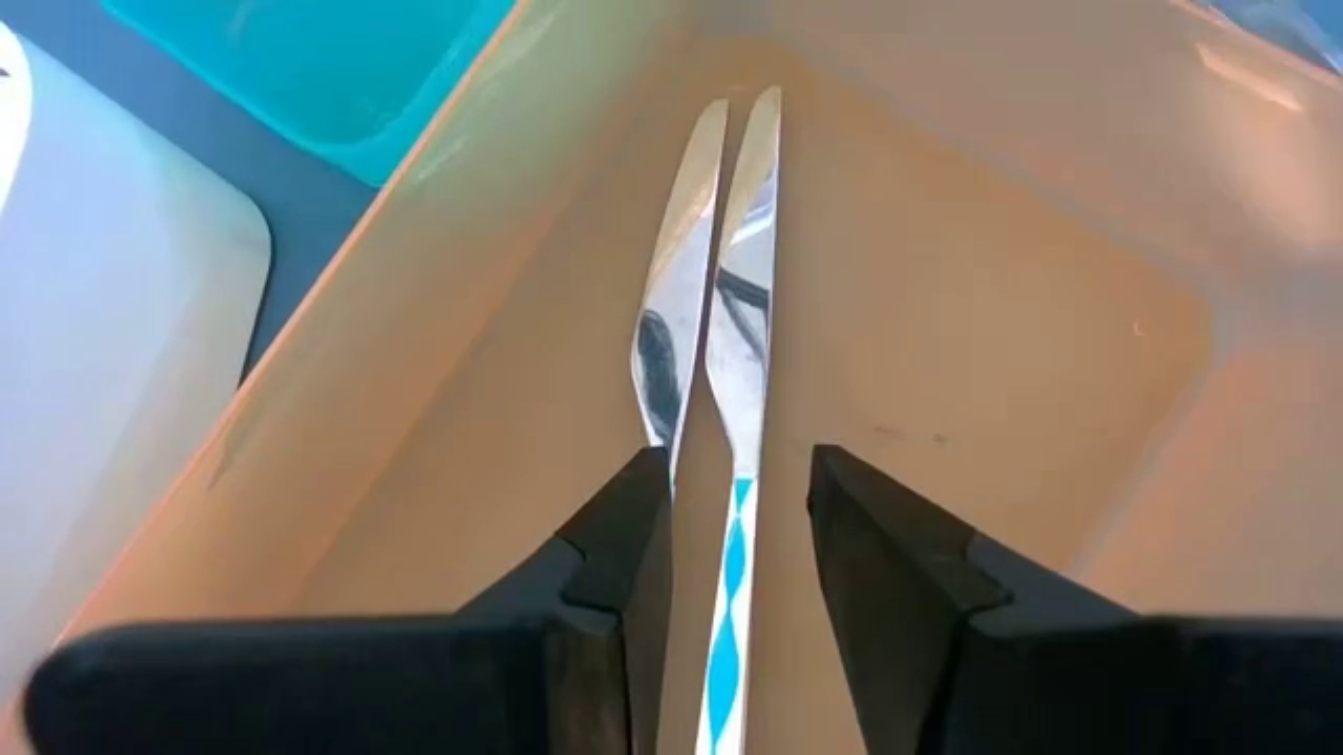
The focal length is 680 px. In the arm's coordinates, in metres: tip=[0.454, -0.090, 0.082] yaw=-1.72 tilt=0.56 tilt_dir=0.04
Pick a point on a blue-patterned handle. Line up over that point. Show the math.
Blue-patterned handle: pixel (731, 598)
Spot straight below the gripper: (739, 493)
Offset right in the image ≈ -0.002 m
Offset up in the image ≈ -0.027 m
Image right, in the arm's axes = (cos(yaw), sin(yaw)) = (cos(-1.72), sin(-1.72)) = (-0.149, -0.989)
Image up, in the arm's axes = (-sin(yaw), cos(yaw)) = (0.989, -0.149)
Move = offset right × image right + offset up × image up = -0.002 × (-0.149, -0.989) + (-0.027) × (0.989, -0.149) = (-0.026, 0.006) m
New position = tip + move = (0.454, -0.090) + (-0.026, 0.006) = (0.428, -0.084) m
Length of the move = √((-0.026)² + 0.006²) = 0.027 m
Lined up before the move (within 0.02 m)? 0.027 ≥ 0.02, so no
